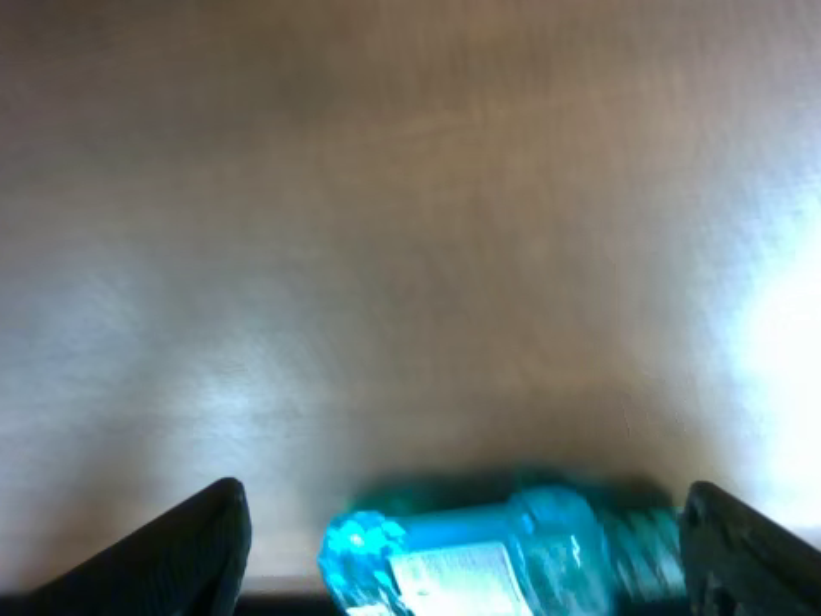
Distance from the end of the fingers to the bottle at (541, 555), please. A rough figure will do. Estimated at 6 inches.
